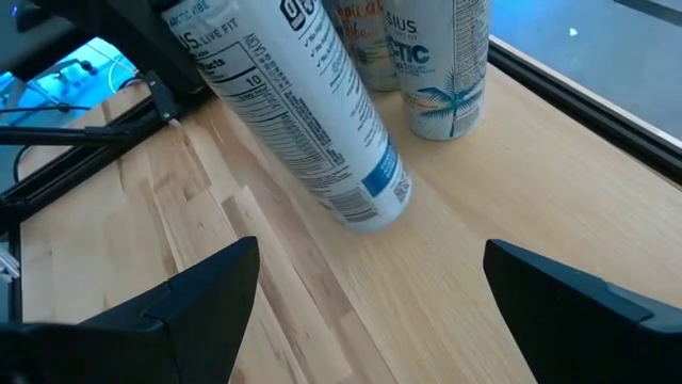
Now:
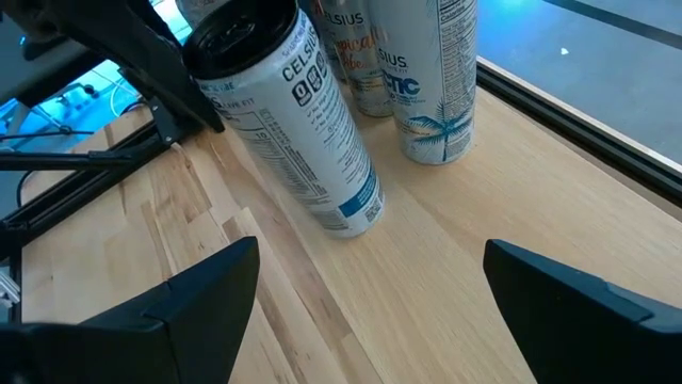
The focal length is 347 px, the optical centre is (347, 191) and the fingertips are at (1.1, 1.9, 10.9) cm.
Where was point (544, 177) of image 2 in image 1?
[552, 154]
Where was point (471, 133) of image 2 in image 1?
[480, 108]
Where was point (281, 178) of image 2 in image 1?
[281, 150]
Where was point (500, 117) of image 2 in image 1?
[508, 93]
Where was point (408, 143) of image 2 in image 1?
[415, 117]
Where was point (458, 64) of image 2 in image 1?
[471, 30]
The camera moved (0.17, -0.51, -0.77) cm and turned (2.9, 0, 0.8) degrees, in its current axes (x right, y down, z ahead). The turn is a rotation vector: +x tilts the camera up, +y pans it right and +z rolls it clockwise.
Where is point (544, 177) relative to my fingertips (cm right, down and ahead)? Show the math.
In image 1: (552, 154)
Lens distortion: small
Without the rotation = (552, 154) rotated by (-2.9, 0, -0.8) degrees = (551, 169)
Disparity in y = 169 - 177 = -8 px, too small to triangulate
Estimated depth ~ 23.8 cm
Right of the camera = (x - centre x) * depth / focal length = (544 - 347) * 23.8 / 347 = 13.5 cm
Down from the camera = (y - centre y) * depth / focal length = (177 - 191) * 23.8 / 347 = -1.0 cm
Offset = (right, down, depth) - fingertips = (13.5, -1.0, 23.8) - (1.1, 1.9, 10.9) = (12.4, -2.9, 12.9) cm
Between the fingers? no
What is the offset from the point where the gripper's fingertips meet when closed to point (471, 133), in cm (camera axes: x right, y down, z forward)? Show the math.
In image 1: (480, 108)
Lens distortion: small
Without the rotation = (480, 108) rotated by (-2.9, 0, -0.8) degrees = (478, 125)
Disparity in y = 125 - 133 = -8 px, too small to triangulate
Estimated depth ~ 25.3 cm
Right of the camera = (x - centre x) * depth / focal length = (471 - 347) * 25.3 / 347 = 9.0 cm
Down from the camera = (y - centre y) * depth / focal length = (133 - 191) * 25.3 / 347 = -4.2 cm
Offset = (right, down, depth) - fingertips = (9.0, -4.2, 25.3) - (1.1, 1.9, 10.9) = (7.9, -6.1, 14.4) cm
Between the fingers? no
